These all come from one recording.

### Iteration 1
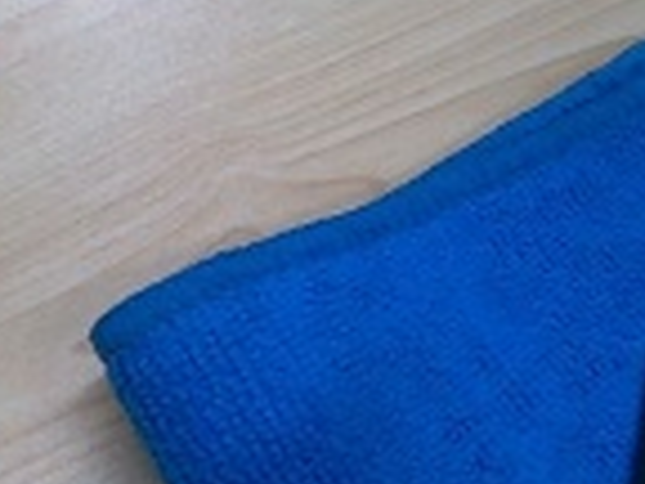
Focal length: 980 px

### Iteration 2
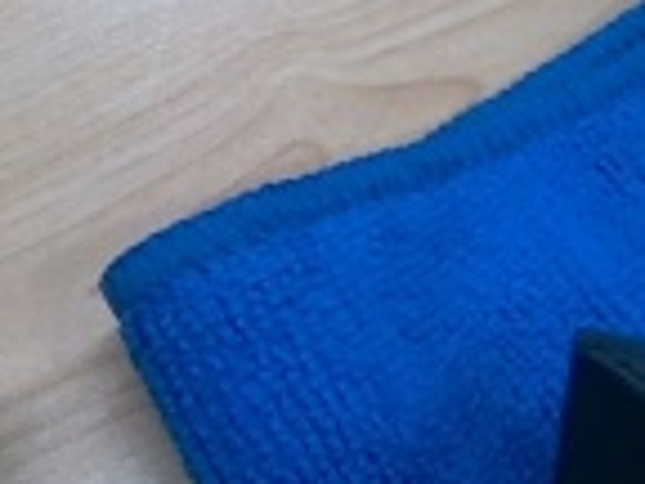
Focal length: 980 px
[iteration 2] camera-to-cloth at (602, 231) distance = 114 millimetres
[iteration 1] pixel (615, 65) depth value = 194 millimetres
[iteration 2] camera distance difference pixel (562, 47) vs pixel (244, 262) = 51 millimetres
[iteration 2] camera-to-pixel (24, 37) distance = 135 millimetres
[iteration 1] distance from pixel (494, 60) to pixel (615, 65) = 21 millimetres
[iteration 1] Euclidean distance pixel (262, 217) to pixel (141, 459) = 48 millimetres
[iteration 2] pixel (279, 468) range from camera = 89 millimetres
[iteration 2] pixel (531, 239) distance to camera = 111 millimetres
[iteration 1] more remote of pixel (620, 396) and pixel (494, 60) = Pixel (494, 60)
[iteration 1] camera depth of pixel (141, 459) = 135 millimetres
